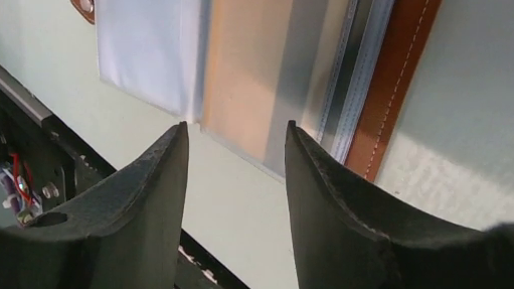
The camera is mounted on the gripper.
Is my end effector aligned on the tan-orange card at pixel (x=251, y=34) inside 1 in? Yes or no?

Yes.

In the approach direction, what's the distance between the fingertips and the tan-orange card at pixel (x=251, y=34)?

That'd be 1.4 in.

